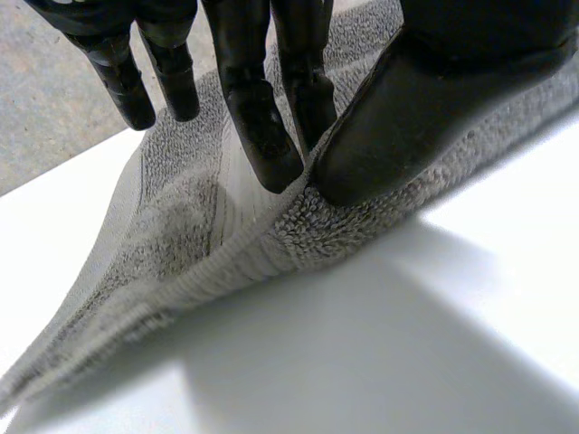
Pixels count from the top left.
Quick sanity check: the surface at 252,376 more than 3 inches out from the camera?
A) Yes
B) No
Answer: A
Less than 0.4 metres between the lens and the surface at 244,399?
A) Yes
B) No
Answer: A
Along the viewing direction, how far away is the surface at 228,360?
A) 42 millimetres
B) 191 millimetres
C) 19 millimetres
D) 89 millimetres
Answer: B
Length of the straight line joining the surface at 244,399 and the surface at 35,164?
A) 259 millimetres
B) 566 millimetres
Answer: B
